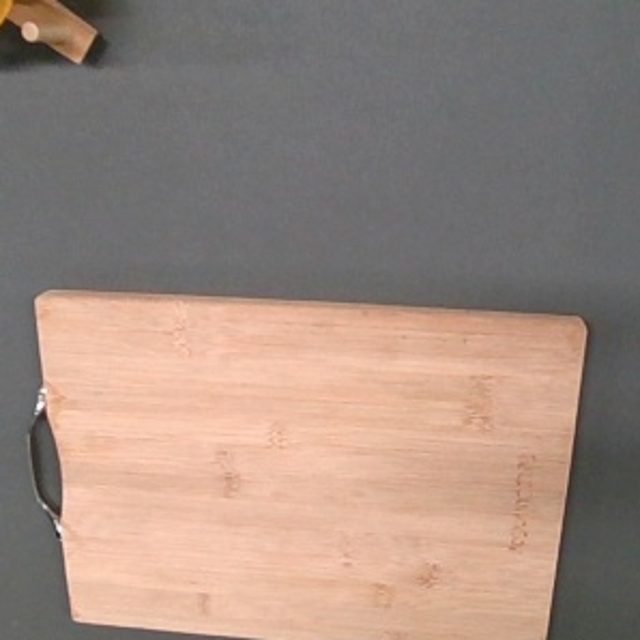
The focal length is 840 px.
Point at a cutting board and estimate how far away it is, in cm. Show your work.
Location: (312, 475)
Edges: (60, 459), (568, 490)
Size in the image = √((568 - 60)² + (490 - 459)²) = 509 px
True size ≈ 32.7 cm
Distance = focal length × true size / size in the image = 840 × 32.7 / 509 = 54.0 cm
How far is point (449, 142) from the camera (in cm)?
46.4
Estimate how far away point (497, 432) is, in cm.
50.6
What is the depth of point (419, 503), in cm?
52.8
